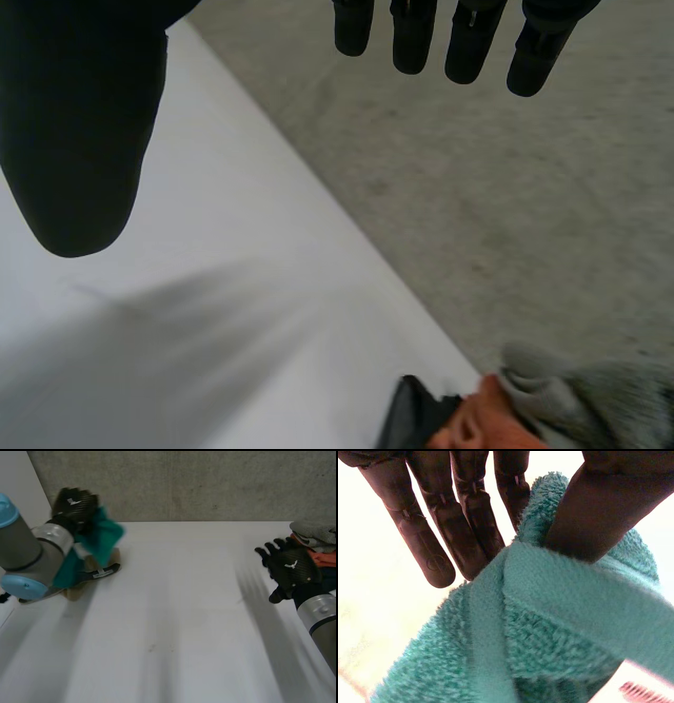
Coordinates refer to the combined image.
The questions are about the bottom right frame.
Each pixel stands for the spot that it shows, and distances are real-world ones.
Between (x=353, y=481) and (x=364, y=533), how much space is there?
4.50 inches

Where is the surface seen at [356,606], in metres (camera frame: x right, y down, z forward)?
(-0.317, 0.064, 0.484)

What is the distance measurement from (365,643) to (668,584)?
60.2 centimetres

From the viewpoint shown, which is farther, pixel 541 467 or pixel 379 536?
pixel 541 467

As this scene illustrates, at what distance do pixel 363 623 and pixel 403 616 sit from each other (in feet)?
0.27

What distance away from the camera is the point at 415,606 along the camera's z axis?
1.675 feet

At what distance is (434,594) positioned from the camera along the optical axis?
1.709 feet

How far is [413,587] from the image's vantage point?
51.2 centimetres

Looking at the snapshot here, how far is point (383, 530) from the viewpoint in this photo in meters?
0.50

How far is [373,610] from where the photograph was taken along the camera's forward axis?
0.49 meters

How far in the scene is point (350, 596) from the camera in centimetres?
48.3

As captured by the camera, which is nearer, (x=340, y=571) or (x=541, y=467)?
(x=340, y=571)

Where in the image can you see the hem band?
(586, 599)

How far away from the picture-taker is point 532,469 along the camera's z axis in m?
0.59

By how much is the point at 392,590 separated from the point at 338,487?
24.4cm

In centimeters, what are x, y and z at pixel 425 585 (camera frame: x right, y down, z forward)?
(-17.9, 1.9, 51.8)

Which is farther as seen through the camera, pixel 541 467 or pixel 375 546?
pixel 541 467

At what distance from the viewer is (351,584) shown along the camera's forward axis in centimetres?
48.5
